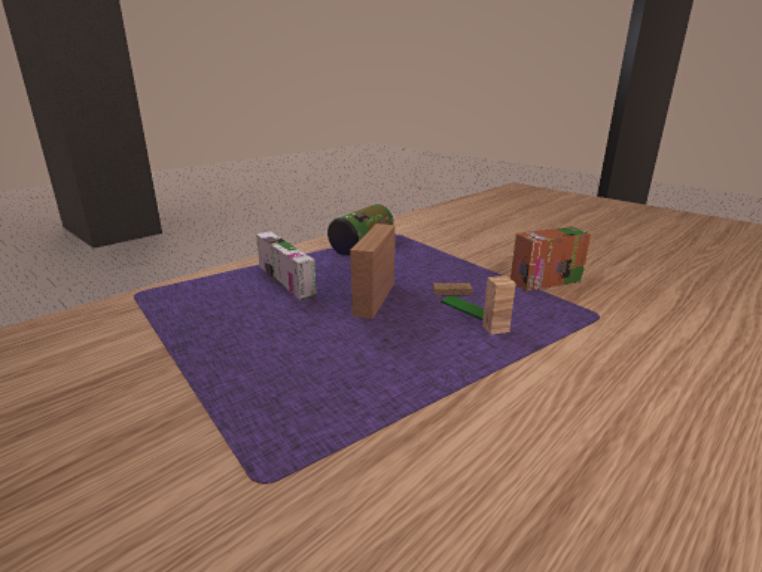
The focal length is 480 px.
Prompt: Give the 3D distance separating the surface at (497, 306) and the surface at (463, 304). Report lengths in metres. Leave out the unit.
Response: 0.087

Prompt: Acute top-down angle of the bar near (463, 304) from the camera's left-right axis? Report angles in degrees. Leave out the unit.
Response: 48

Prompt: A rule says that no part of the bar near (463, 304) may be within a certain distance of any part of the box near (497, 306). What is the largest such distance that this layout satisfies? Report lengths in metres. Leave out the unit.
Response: 0.012

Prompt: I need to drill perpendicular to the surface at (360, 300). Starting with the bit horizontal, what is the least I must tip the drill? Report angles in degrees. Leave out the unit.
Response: 0

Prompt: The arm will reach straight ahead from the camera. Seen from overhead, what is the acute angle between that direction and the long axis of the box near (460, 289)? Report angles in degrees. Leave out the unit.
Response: 88

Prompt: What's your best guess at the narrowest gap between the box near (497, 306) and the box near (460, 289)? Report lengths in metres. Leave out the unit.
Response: 0.087

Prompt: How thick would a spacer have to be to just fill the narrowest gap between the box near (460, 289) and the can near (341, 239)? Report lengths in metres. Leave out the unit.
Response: 0.169

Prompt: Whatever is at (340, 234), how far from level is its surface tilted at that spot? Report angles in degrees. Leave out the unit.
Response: 90

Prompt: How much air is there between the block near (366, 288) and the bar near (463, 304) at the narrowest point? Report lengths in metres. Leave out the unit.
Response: 0.077

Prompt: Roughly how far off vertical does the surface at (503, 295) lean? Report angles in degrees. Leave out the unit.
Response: 0

